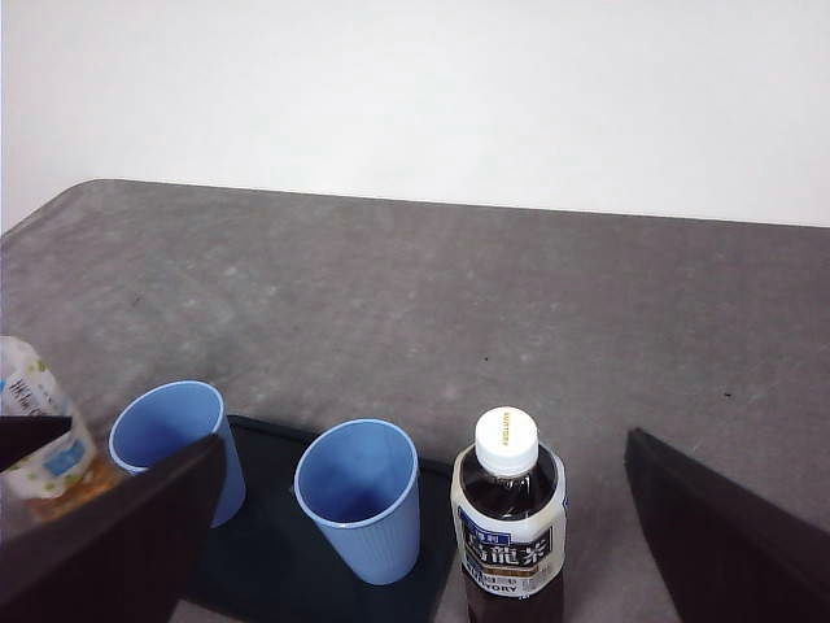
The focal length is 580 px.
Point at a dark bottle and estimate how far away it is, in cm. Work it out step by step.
Position in the image: (510, 532)
Opposite edges: (453, 514), (566, 514)
Apparent size = 566 - 453 = 113 px
Actual size ≈ 5.8 cm
Depth = focal length × actual size / apparent size = 580 × 5.8 / 113 = 29.8 cm
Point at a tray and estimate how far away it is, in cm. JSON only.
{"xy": [280, 552], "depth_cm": 46.5}
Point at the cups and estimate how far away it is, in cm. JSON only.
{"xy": [169, 436], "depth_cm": 47.9}
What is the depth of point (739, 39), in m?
0.601
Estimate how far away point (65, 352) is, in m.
0.678
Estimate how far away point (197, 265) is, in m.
0.782
